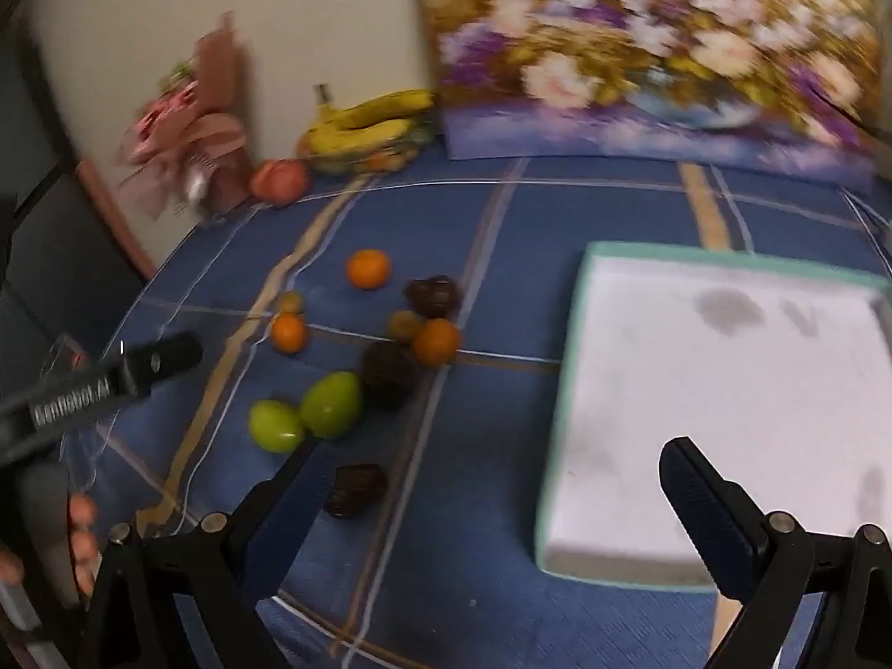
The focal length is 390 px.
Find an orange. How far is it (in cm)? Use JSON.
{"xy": [437, 341], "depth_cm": 25.7}
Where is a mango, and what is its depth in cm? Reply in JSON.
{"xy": [331, 404], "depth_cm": 23.6}
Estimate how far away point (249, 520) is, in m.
0.063
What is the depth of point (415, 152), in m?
0.501
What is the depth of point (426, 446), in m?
0.240
